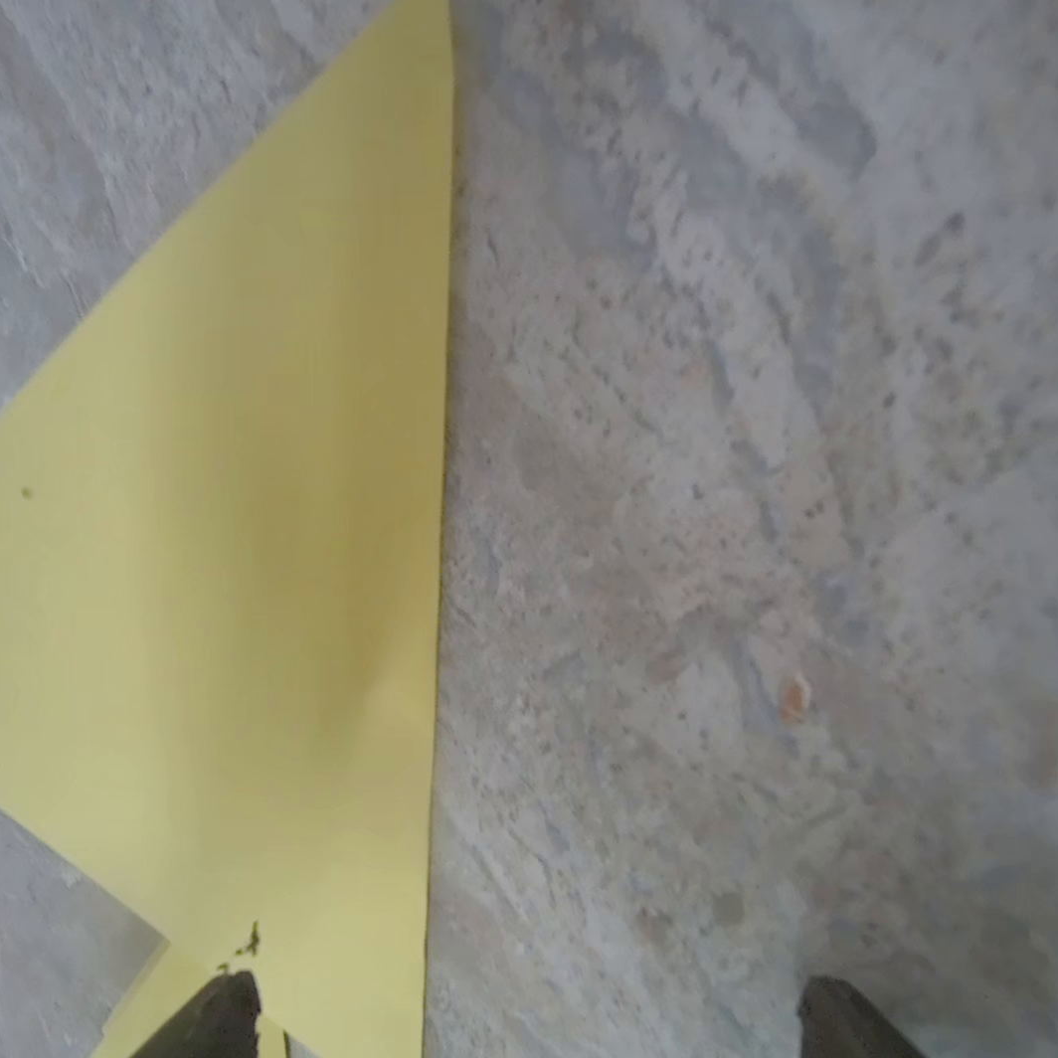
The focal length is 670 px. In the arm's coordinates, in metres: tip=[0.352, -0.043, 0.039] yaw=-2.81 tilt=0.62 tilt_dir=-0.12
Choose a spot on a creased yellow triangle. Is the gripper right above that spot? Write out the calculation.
Creased yellow triangle: at (219, 508)
Spot straight below the gripper: (617, 898)
Offset right in the picture ≈ -0.084 m
Offset up in the picture ≈ 0.062 m
Picture right, in the arm's axes = (cos(yaw), sin(yaw)) = (cos(-2.81), sin(-2.81)) = (-0.946, -0.326)
Picture up, in the arm's axes = (-sin(yaw), cos(yaw)) = (0.326, -0.946)
Move = offset right × picture right + offset up × picture up = -0.084 × (-0.946, -0.326) + 0.062 × (0.326, -0.946) = (0.100, -0.031) m
Target = tip + move = (0.352, -0.043) + (0.100, -0.031) = (0.452, -0.074) m
Length of the move = √(0.100² + (-0.031)²) = 0.105 m
Lined up (within 0.02 m)? 0.105 ≥ 0.02, so no
